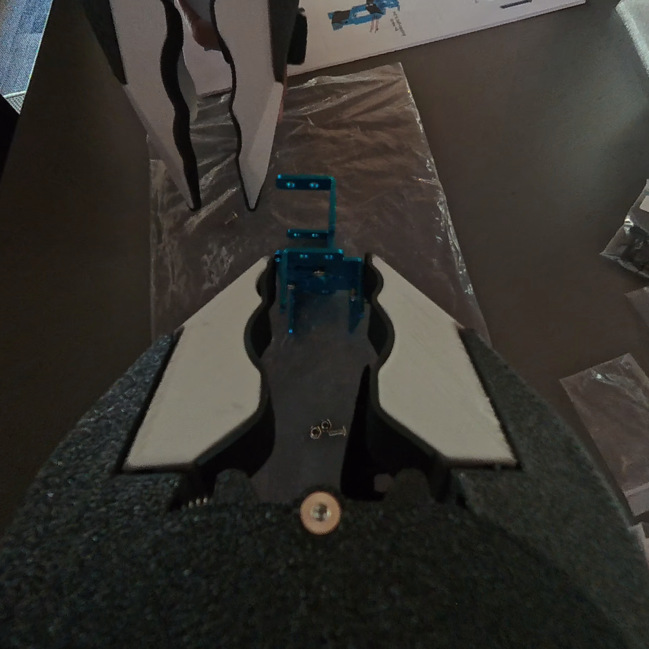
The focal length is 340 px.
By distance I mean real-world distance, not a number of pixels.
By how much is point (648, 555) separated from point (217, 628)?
19.2 cm

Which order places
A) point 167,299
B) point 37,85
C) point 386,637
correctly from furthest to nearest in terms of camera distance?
point 37,85 → point 167,299 → point 386,637

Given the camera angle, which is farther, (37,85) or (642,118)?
(37,85)

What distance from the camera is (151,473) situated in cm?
6.4

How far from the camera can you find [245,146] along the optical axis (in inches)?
6.51

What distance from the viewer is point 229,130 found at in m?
0.216

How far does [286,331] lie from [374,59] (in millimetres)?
200

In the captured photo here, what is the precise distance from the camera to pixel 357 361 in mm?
178

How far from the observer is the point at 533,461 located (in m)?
0.065

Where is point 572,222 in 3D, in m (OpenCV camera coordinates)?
(0.139, -0.058, 0.188)

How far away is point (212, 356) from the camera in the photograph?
86mm

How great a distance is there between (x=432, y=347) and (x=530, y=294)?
0.125m

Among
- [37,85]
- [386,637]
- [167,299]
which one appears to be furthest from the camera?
[37,85]

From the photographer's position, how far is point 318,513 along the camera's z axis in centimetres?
5.7

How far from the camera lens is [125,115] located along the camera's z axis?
0.223 metres

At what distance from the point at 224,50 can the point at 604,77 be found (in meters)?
0.238

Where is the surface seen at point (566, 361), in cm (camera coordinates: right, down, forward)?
(12.0, 1.7, 17.2)

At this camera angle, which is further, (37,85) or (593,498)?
(37,85)

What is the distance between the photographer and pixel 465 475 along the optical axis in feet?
0.207

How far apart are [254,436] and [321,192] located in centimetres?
16.5

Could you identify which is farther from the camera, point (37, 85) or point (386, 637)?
point (37, 85)

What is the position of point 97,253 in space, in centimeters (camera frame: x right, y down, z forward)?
(-13.5, -4.3, 20.1)
